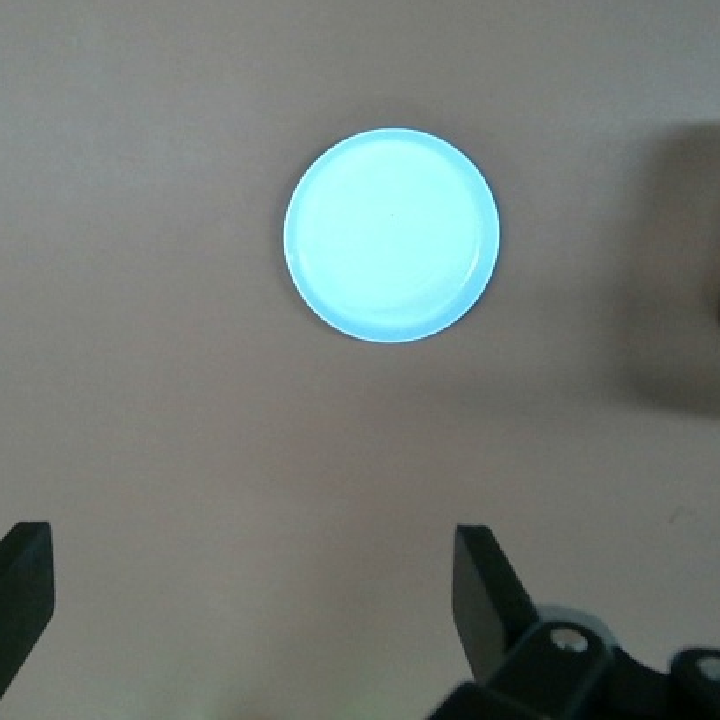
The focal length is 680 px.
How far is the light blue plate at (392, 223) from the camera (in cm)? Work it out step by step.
Real size ~ 18.6 cm
Opposite edges: (285, 235), (499, 235)
Apparent size = 499 - 285 = 214 px
Distance = focal length * real size / apparent size = 680 * 18.6 / 214 = 59.1 cm
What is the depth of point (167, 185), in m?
0.615
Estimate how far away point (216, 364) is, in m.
0.637
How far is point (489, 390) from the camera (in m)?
0.625
